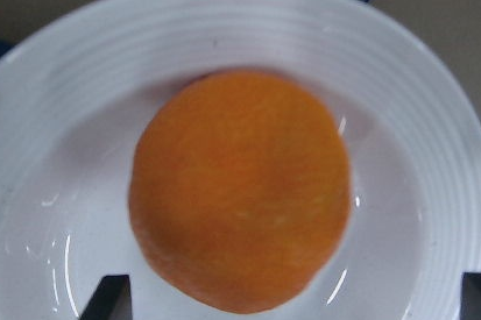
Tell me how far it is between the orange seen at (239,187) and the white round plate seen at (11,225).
83 mm.
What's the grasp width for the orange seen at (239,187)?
79 mm.
